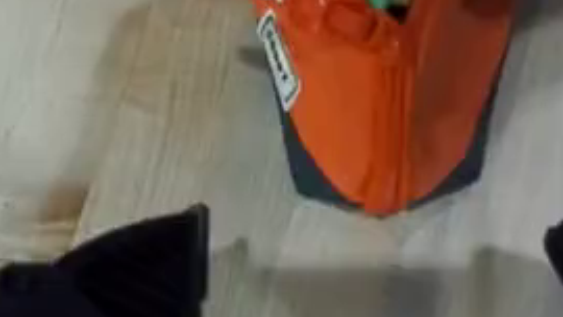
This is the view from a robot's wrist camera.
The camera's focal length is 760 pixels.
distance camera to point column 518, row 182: 0.331 m
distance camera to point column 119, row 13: 0.360 m
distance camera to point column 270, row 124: 0.343 m
